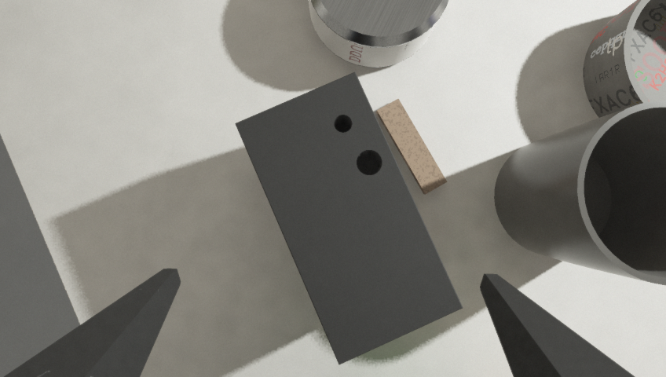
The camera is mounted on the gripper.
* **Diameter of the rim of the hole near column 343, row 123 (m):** 0.008 m
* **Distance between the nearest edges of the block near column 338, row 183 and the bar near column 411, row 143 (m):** 0.018 m
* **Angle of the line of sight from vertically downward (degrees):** 4 deg
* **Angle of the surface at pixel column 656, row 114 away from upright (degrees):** 0 deg
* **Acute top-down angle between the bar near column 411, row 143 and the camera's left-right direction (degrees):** 61 deg
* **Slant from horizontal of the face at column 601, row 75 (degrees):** 87 deg
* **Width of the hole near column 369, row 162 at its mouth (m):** 0.011 m
